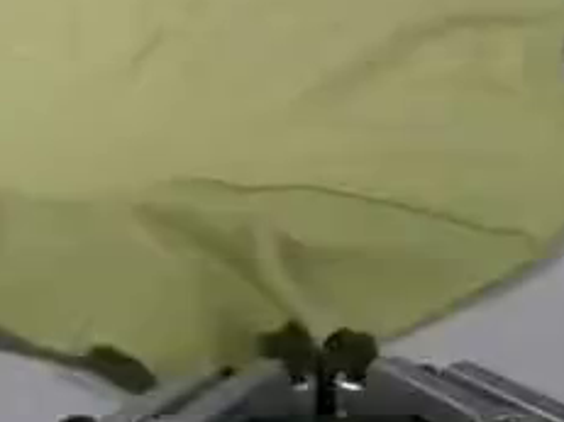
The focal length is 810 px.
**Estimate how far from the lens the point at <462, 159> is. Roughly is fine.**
13 in

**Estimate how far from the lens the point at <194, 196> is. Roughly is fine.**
12 in

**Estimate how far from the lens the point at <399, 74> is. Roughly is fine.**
16 in

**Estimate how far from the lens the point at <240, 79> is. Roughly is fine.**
16 in

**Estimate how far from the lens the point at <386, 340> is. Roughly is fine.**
10 in

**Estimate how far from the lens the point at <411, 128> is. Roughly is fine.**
14 in

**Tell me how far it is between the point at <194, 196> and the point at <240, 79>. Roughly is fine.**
5 in

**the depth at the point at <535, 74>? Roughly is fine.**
16 in

